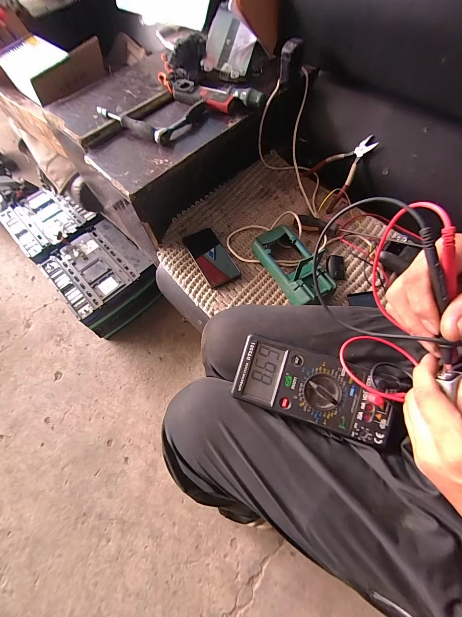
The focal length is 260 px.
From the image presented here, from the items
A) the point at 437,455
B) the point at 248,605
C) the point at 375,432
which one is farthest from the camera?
the point at 248,605

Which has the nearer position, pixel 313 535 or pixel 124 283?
pixel 313 535

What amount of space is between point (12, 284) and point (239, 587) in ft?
4.250

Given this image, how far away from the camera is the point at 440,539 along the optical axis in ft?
0.809

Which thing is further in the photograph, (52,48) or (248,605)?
(52,48)

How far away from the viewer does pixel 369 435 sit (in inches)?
12.20

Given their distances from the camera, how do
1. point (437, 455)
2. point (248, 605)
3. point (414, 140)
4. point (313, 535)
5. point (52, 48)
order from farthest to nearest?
point (52, 48)
point (248, 605)
point (414, 140)
point (313, 535)
point (437, 455)

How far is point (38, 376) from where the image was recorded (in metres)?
0.906

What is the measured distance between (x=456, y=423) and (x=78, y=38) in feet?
5.289

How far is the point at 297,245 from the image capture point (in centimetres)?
59.6

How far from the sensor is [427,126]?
1.834ft

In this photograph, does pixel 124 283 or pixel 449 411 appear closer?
pixel 449 411

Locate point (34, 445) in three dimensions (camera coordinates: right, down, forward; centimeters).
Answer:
(-60.8, 42.4, 81.2)

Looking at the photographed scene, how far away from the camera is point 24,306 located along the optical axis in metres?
1.037

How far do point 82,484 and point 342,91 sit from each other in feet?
4.156

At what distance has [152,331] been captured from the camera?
956 millimetres

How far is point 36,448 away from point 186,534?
1.720 feet

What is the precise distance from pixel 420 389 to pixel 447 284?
0.091m

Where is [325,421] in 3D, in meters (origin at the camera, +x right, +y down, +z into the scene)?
(0.114, 0.137, 0.318)

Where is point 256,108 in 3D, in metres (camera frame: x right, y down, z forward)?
(0.059, -0.460, 0.606)

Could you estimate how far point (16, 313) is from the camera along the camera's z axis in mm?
1027

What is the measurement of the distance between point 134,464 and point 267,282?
25.97 inches

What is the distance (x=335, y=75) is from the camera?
663 mm
